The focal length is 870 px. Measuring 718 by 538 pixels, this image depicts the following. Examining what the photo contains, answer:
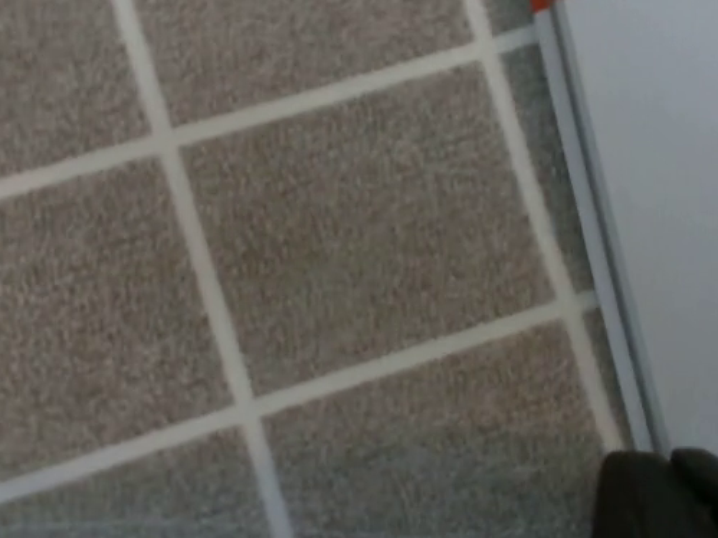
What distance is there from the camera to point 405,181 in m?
0.14

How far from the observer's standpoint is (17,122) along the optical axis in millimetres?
132

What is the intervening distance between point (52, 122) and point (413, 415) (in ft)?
0.23

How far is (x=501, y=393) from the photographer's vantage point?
0.453 feet

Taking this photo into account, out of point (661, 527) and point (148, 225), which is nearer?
point (661, 527)

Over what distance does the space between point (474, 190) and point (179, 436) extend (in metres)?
0.06

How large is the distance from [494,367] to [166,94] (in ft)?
0.22

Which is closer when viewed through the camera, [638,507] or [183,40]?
[638,507]

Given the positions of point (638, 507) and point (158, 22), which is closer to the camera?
point (638, 507)

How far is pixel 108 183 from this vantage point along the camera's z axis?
0.435 ft

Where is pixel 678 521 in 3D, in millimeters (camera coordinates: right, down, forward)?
(33, 26, 91)

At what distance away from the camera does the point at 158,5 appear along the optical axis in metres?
0.14

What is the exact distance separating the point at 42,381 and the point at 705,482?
9.2cm

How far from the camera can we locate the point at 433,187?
0.14m

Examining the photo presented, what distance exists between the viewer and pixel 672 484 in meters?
0.10

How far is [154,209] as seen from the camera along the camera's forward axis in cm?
13.3

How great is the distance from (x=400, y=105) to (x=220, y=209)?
0.03 m

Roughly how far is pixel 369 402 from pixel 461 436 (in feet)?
0.05

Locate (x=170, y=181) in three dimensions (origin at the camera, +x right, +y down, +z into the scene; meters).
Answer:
(-0.029, -0.013, 0.134)

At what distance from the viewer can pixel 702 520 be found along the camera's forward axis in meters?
0.09

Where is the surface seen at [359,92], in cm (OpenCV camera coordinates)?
(0.0, -2.8, 13.9)
